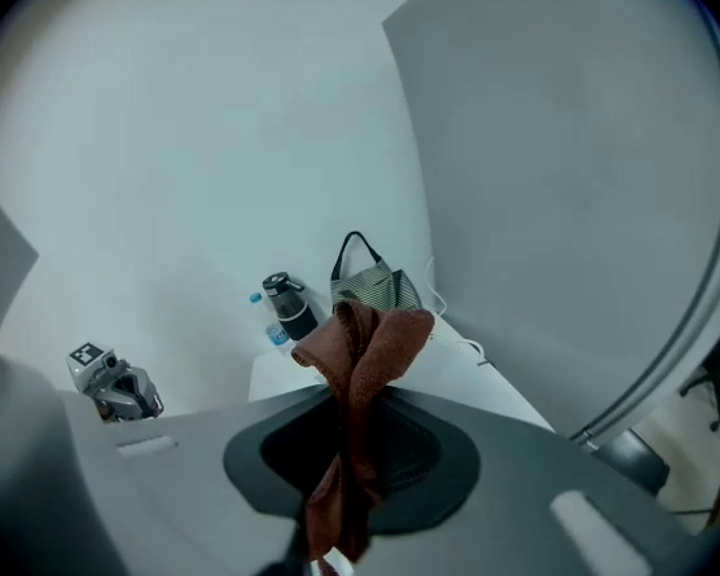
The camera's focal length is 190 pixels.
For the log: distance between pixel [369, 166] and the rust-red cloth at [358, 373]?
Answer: 50.3 centimetres
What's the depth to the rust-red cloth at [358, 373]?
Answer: 9.6 centimetres
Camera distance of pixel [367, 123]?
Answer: 40.2 centimetres
